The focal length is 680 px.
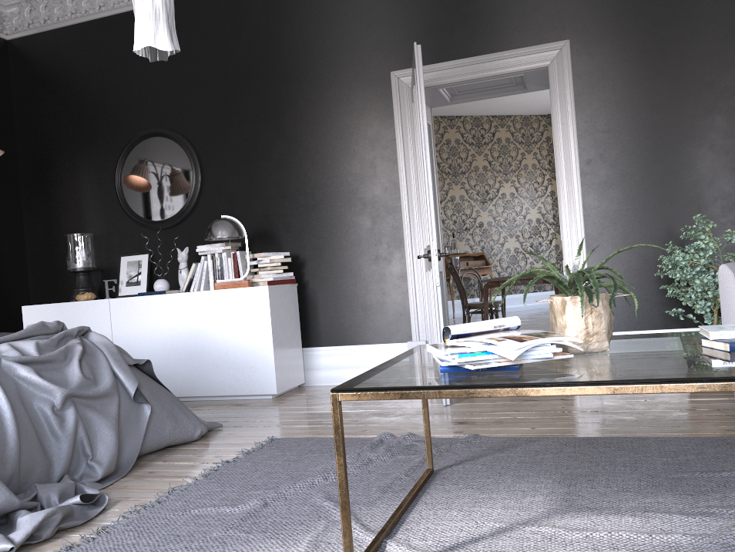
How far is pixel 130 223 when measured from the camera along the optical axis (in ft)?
20.9

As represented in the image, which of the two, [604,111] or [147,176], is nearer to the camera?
[604,111]

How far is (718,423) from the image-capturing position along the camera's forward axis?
3.45 m

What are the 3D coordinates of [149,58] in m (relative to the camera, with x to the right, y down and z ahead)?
(-0.92, -0.92, 2.89)

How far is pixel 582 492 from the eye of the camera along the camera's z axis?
8.40ft

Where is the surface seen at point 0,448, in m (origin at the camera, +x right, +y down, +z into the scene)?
(-1.53, 0.72, 2.82)

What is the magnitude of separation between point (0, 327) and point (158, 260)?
1644 millimetres

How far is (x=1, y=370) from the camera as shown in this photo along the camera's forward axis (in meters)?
3.11

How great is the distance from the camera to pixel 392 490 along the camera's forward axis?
109 inches

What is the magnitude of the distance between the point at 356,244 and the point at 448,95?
59.4 inches

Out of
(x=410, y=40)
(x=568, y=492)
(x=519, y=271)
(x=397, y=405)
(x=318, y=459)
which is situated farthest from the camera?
(x=519, y=271)

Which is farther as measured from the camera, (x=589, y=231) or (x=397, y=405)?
(x=589, y=231)

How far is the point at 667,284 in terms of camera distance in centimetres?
500

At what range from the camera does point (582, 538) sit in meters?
2.13

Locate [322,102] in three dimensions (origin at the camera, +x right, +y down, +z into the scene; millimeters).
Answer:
(-381, -1457, 5776)

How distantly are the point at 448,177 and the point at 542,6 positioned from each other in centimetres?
808

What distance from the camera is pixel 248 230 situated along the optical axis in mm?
6005

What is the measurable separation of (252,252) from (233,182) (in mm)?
648

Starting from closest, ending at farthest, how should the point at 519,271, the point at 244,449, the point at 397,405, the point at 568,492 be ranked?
the point at 568,492
the point at 244,449
the point at 397,405
the point at 519,271

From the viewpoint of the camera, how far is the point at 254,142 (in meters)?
5.97

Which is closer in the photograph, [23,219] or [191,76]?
[191,76]

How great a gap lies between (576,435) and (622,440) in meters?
0.24

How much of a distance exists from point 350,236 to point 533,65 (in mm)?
1958
